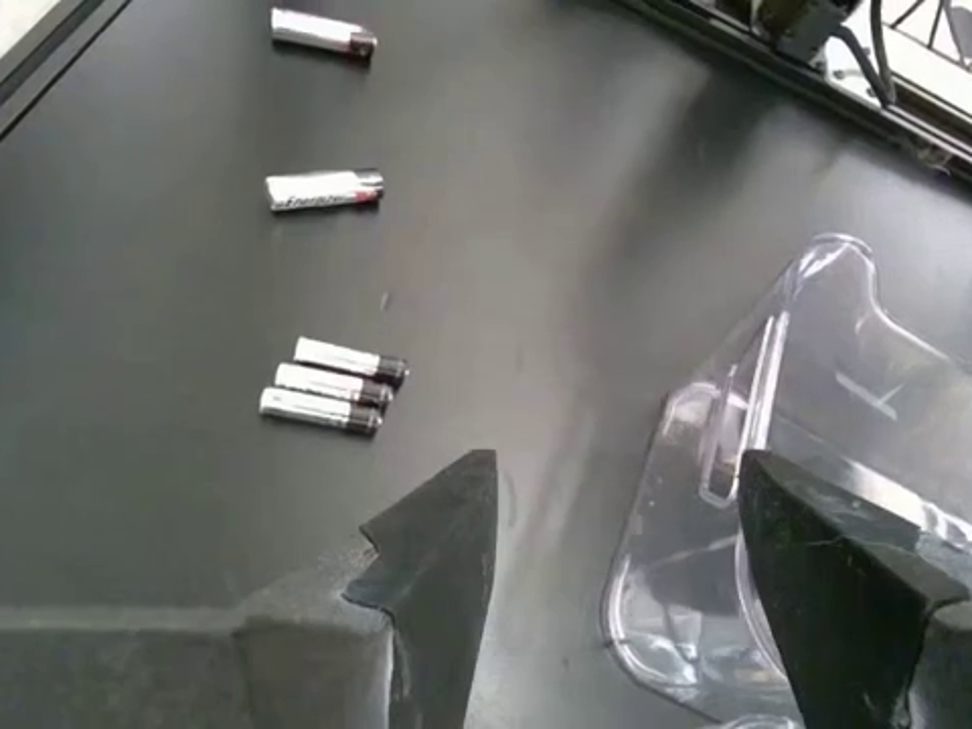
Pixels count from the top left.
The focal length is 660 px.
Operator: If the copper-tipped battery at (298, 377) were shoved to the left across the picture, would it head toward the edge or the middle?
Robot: The edge
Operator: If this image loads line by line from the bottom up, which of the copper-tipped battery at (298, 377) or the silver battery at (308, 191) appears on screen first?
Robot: The copper-tipped battery
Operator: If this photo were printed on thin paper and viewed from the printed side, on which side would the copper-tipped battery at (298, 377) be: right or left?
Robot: Left
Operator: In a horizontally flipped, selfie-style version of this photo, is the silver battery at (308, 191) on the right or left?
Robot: Right
